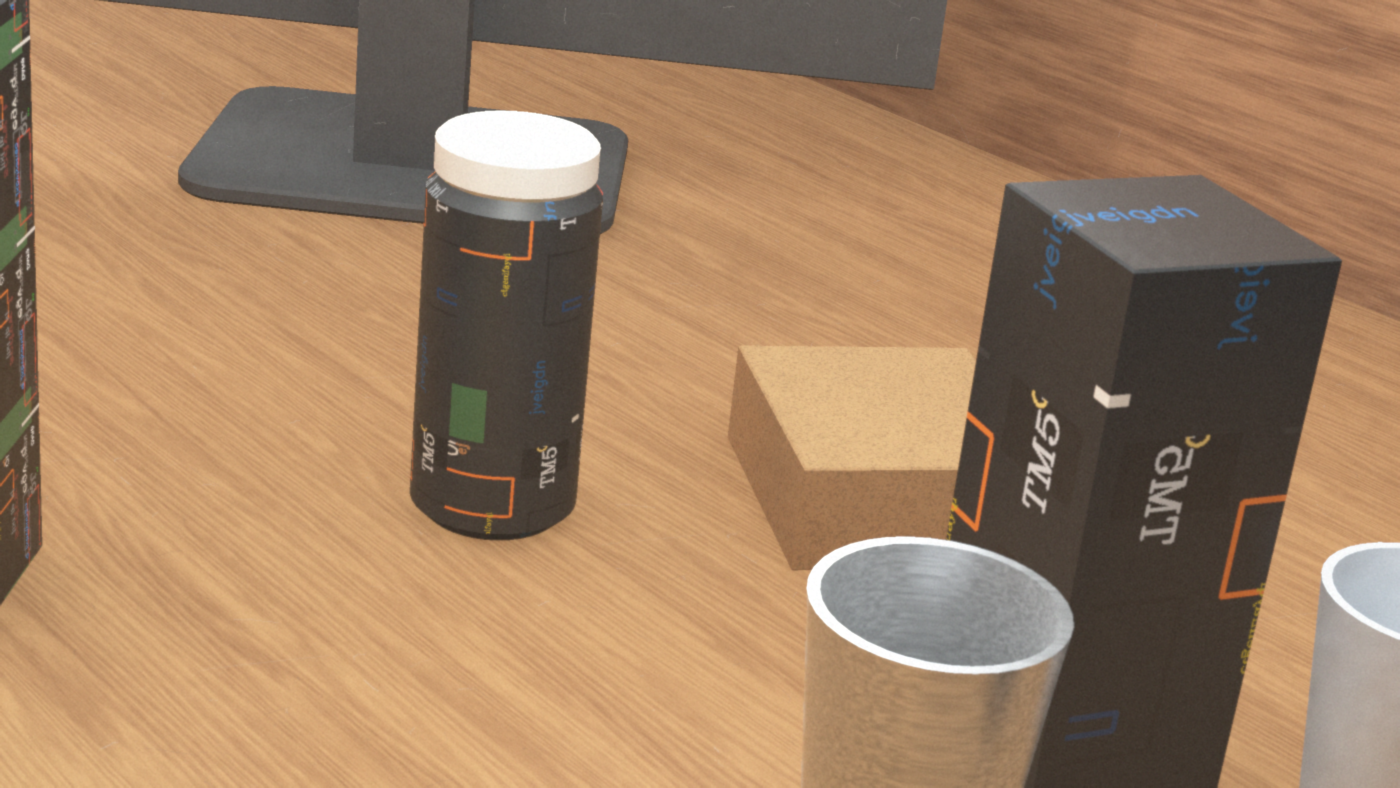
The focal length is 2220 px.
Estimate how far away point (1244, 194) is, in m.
1.172
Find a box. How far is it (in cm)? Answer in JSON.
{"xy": [1141, 452], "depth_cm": 61.0}
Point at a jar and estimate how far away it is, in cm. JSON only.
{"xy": [505, 323], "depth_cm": 77.2}
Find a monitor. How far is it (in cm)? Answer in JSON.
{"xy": [431, 83], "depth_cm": 112.7}
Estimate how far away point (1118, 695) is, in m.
0.646
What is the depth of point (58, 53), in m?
1.294
